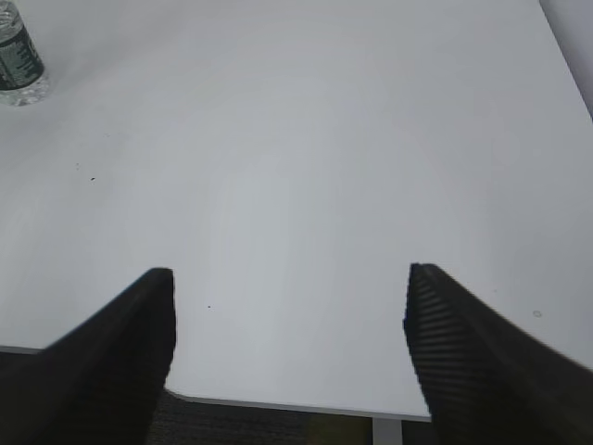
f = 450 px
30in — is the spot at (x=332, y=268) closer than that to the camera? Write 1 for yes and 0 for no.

1

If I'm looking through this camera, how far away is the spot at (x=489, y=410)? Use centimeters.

7.7cm.

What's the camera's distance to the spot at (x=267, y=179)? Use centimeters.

44.3cm.

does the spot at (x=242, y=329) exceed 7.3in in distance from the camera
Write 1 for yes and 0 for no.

1

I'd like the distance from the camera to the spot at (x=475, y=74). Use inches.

21.5in.

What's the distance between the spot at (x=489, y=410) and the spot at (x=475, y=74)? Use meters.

0.536m.

